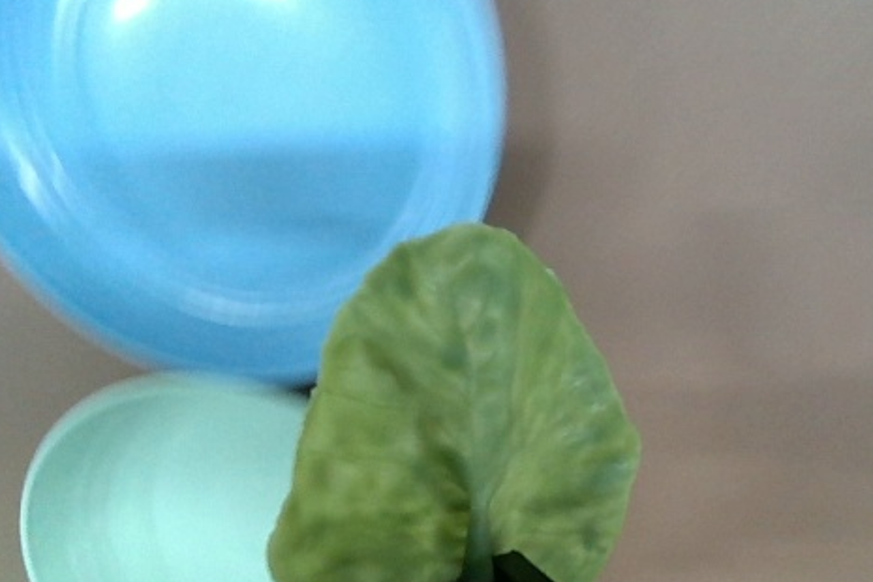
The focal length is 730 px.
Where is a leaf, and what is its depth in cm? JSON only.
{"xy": [470, 434], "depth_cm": 13.7}
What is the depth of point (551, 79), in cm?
24.1
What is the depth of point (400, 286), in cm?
13.7
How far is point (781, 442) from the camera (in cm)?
27.4
